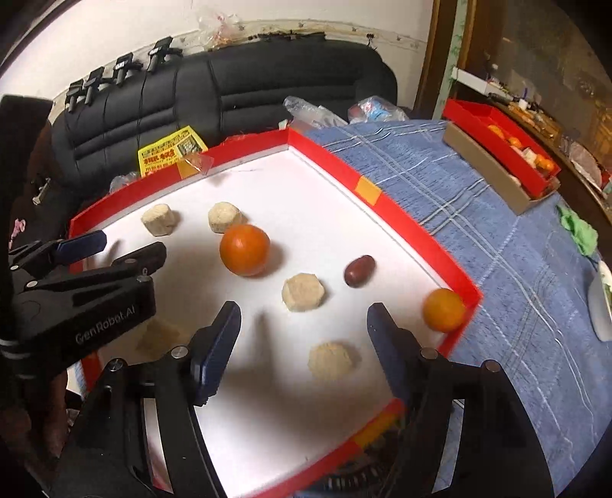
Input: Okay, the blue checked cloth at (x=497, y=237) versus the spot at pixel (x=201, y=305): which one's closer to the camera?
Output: spot at pixel (x=201, y=305)
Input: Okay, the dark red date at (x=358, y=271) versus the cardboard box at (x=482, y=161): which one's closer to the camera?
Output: dark red date
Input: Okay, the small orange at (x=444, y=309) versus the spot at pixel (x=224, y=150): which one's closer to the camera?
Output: small orange at (x=444, y=309)
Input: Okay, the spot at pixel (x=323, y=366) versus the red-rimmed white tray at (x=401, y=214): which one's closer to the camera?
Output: spot at pixel (x=323, y=366)
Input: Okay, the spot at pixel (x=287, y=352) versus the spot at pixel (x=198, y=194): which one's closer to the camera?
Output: spot at pixel (x=287, y=352)
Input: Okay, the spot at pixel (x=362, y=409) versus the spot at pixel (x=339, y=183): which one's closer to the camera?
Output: spot at pixel (x=362, y=409)
